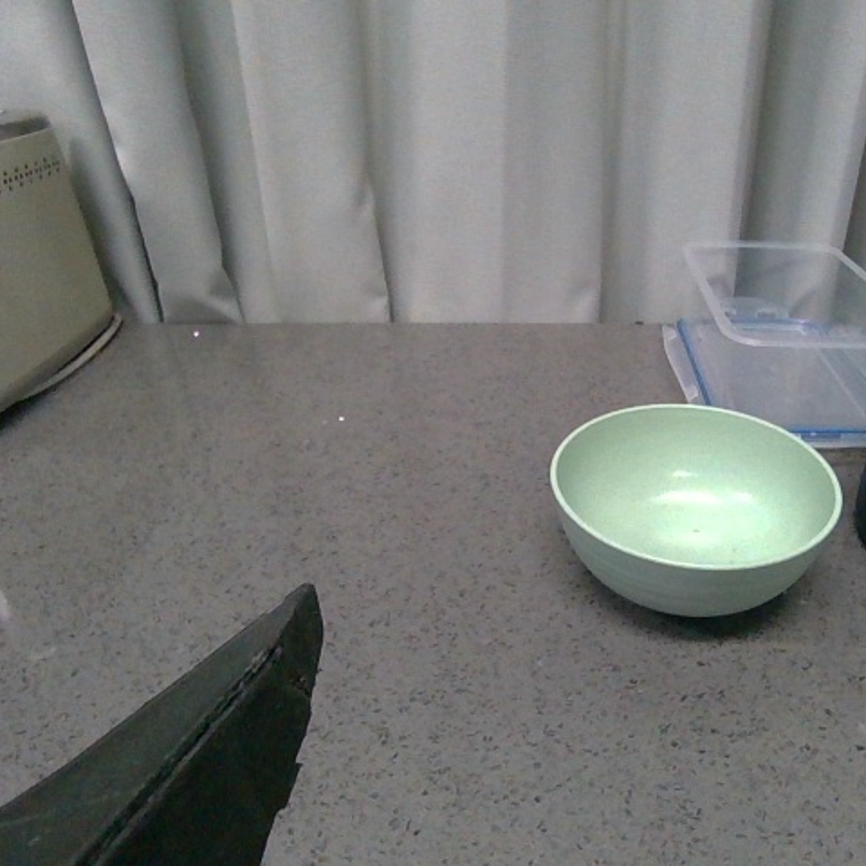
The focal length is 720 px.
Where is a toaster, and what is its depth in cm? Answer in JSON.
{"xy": [38, 307], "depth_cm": 54.5}
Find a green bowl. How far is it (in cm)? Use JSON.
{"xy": [699, 509], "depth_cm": 40.1}
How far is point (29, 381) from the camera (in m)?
0.536
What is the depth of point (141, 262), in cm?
64.7
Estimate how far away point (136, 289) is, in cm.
65.9
